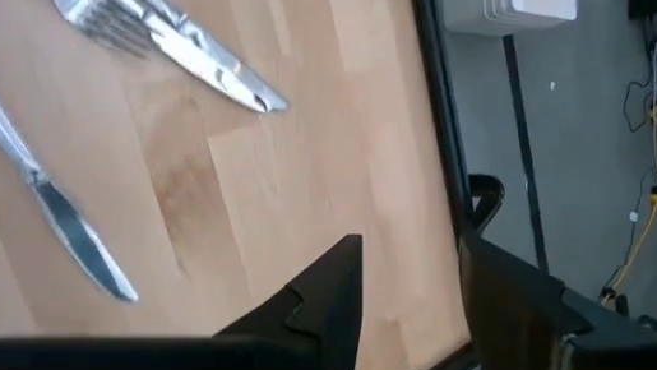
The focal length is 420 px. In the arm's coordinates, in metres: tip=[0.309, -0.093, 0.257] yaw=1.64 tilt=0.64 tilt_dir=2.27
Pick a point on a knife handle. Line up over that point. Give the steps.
Knife handle: at (22, 161)
Going straight down, the gripper lands at: (217, 208)
Error right in the picture ~ -0.124 m
Error up in the picture ~ 0.034 m
Picture right, in the arm's axes = (cos(yaw), sin(yaw)) = (cos(1.64), sin(1.64)) = (-0.069, 0.998)
Picture up, in the arm's axes = (-sin(yaw), cos(yaw)) = (-0.998, -0.069)
Move = error right * picture right + error up * picture up = -0.124 * (-0.069, 0.998) + 0.034 * (-0.998, -0.069) = (-0.025, -0.126) m
New position = tip + move = (0.309, -0.093) + (-0.025, -0.126) = (0.284, -0.219) m
Length of the move = sqrt((-0.025)**2 + (-0.126)**2) = 0.128 m
Lined up before moving (within 0.02 m)? 0.128 >= 0.02, so no
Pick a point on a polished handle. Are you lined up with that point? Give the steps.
Polished handle: at (135, 10)
Going straight down, the gripper lands at: (217, 208)
Error right in the picture ~ -0.060 m
Error up in the picture ~ 0.145 m
Picture right, in the arm's axes = (cos(yaw), sin(yaw)) = (cos(1.64), sin(1.64)) = (-0.069, 0.998)
Picture up, in the arm's axes = (-sin(yaw), cos(yaw)) = (-0.998, -0.069)
Move = error right * picture right + error up * picture up = -0.060 * (-0.069, 0.998) + 0.145 * (-0.998, -0.069) = (-0.141, -0.070) m
New position = tip + move = (0.309, -0.093) + (-0.141, -0.070) = (0.168, -0.163) m
Length of the move = sqrt((-0.141)**2 + (-0.070)**2) = 0.157 m
Lined up (within 0.02 m)? 0.157 >= 0.02, so no
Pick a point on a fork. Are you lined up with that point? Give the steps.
Fork: at (115, 29)
Going straight down, the gripper lands at: (217, 208)
Error right in the picture ~ -0.072 m
Error up in the picture ~ 0.128 m
Picture right, in the arm's axes = (cos(yaw), sin(yaw)) = (cos(1.64), sin(1.64)) = (-0.069, 0.998)
Picture up, in the arm's axes = (-sin(yaw), cos(yaw)) = (-0.998, -0.069)
Move = error right * picture right + error up * picture up = -0.072 * (-0.069, 0.998) + 0.128 * (-0.998, -0.069) = (-0.123, -0.081) m
New position = tip + move = (0.309, -0.093) + (-0.123, -0.081) = (0.186, -0.174) m
Length of the move = sqrt((-0.123)**2 + (-0.081)**2) = 0.147 m
Lined up (within 0.02 m)? 0.147 >= 0.02, so no
